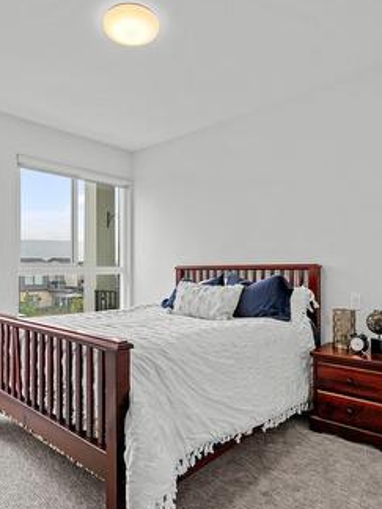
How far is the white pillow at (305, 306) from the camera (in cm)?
310.7
